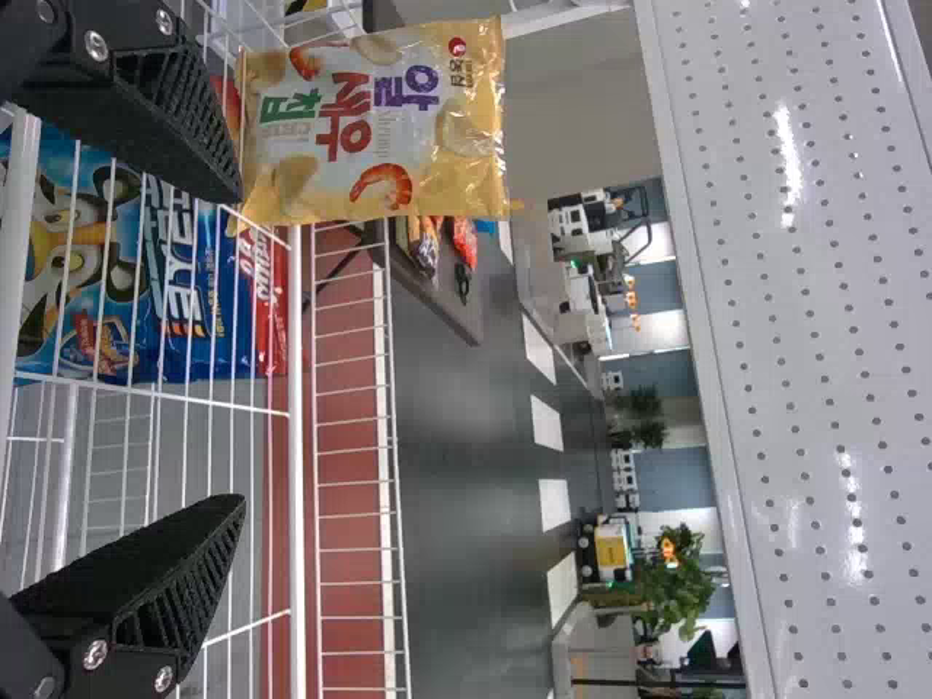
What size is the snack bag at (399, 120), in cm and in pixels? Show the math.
Physical size ≈ 21.8 cm
Endpoints: (245, 125), (501, 117)
Size in the image = √((501 − 245)² + (125 − 117)²) = 256 px
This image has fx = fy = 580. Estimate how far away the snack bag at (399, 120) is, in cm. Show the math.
Depth = focal length × physical size / size in the image = 580 × 21.8 / 256 = 49.4 cm
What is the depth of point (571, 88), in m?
1.972
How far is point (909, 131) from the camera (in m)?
0.412
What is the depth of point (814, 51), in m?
0.442
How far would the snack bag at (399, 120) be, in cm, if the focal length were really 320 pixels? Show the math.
Depth = focal length × physical size / size in the image = 320 × 21.8 / 256 = 27.2 cm
